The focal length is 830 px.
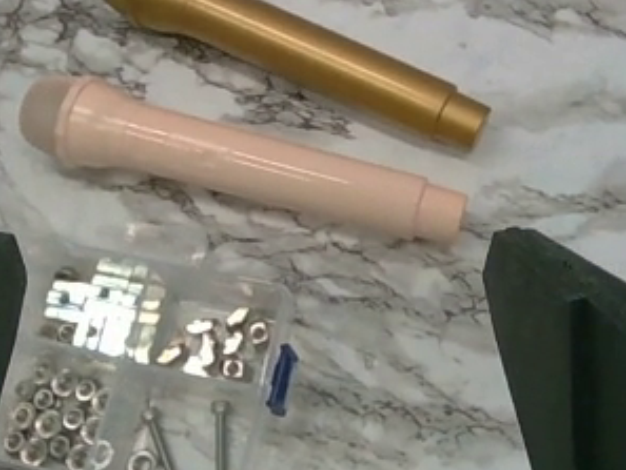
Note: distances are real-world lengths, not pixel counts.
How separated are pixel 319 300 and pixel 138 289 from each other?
9.0 cm

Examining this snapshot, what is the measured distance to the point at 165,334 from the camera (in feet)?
1.32

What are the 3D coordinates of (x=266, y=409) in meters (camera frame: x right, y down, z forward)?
(-0.021, 0.078, 0.385)

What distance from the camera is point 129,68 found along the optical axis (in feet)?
1.55

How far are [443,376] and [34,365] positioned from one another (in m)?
0.20

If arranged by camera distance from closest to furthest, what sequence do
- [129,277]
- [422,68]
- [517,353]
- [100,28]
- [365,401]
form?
[517,353]
[365,401]
[129,277]
[422,68]
[100,28]

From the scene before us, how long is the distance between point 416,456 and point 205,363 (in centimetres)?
10.4

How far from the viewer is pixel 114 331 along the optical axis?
1.331ft

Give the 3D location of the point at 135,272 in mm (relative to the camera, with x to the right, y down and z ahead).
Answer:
(-89, 19, 418)

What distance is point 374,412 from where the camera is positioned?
382mm

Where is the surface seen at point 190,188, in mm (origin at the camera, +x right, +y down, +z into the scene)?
(-65, -25, 437)

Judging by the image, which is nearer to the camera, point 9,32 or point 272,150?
point 272,150

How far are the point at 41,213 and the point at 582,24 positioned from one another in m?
0.31

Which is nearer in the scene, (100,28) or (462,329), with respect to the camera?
(462,329)

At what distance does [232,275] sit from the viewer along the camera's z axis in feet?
1.34

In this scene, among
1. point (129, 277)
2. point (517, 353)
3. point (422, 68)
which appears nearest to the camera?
point (517, 353)

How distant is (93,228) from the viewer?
1.431 ft

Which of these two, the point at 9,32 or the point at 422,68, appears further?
the point at 9,32

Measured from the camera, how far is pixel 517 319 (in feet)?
0.45

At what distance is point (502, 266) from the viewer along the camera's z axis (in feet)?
0.47

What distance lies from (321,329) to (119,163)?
133 mm

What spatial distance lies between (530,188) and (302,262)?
118mm

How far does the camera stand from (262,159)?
405 millimetres
